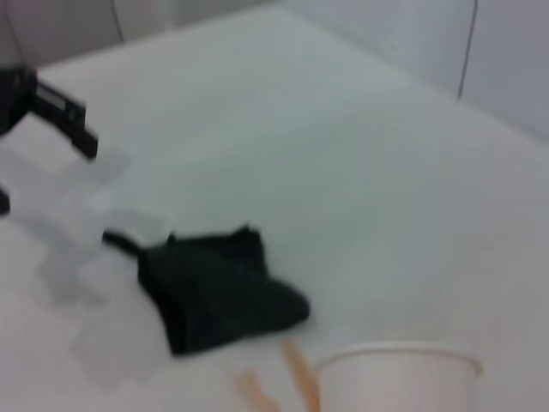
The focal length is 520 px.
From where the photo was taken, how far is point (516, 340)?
1.115 ft

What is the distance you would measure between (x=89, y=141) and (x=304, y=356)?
9.28 inches

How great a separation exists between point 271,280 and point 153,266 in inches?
3.44

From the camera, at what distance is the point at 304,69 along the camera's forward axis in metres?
0.650

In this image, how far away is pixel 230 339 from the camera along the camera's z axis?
1.126ft

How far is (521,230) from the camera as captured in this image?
0.418 meters

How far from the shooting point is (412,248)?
0.407 meters

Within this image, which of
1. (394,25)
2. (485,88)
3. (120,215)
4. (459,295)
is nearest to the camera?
(459,295)

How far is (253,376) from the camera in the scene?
32.8 centimetres

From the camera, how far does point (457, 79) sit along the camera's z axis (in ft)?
1.847

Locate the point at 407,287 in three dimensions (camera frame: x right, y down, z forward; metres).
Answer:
(0.093, 0.058, 0.378)

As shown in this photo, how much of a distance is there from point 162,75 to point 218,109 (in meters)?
0.115

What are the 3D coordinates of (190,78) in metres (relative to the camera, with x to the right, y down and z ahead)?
(-0.111, -0.160, 0.646)

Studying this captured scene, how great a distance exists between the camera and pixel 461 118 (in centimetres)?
54.5

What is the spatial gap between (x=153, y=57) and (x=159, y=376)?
0.481 meters

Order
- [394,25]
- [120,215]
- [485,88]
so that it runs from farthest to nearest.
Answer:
[394,25] > [485,88] > [120,215]

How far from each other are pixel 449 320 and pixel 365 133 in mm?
240

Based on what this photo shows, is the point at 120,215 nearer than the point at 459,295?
No

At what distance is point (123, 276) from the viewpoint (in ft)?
1.311

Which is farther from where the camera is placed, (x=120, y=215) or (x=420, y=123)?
(x=420, y=123)

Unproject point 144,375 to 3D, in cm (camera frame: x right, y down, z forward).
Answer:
(-8.6, 10.7, 33.2)

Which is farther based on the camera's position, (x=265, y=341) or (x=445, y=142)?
(x=445, y=142)

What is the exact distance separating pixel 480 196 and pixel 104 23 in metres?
1.858
